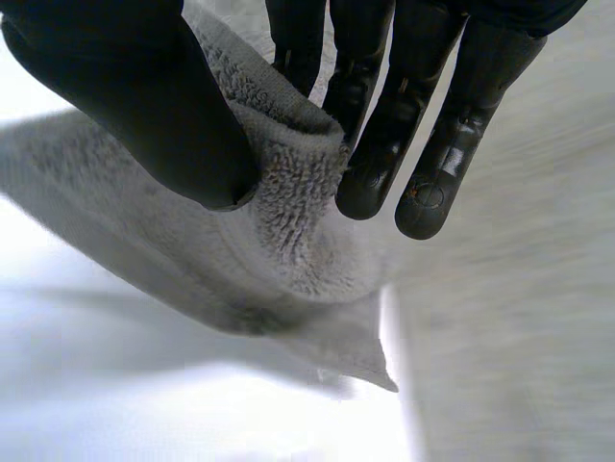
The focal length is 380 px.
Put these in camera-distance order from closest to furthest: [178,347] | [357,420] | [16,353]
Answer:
1. [16,353]
2. [178,347]
3. [357,420]

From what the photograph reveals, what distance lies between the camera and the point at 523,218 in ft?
1.791

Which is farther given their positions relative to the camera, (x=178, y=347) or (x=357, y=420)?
(x=357, y=420)

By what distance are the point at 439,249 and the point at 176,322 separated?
0.451m

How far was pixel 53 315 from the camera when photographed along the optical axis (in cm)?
23.0

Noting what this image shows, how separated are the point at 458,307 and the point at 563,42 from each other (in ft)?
1.405

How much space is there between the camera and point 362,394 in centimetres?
47.4

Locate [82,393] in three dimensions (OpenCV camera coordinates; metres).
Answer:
(-0.135, 0.101, 0.228)

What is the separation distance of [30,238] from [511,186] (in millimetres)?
589

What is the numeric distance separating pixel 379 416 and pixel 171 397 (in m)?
0.315

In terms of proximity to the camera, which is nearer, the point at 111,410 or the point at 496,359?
the point at 111,410

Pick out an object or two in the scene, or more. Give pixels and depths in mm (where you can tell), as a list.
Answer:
- table [145, 405]: 256 mm
- towel [289, 232]

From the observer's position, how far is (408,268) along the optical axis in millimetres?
637

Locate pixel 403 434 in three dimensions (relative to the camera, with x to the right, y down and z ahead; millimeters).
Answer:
(139, 290, 528)

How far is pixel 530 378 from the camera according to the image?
1.628 feet

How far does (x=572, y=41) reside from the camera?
1.829ft

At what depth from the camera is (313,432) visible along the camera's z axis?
378 mm

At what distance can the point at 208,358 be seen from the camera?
30.8cm
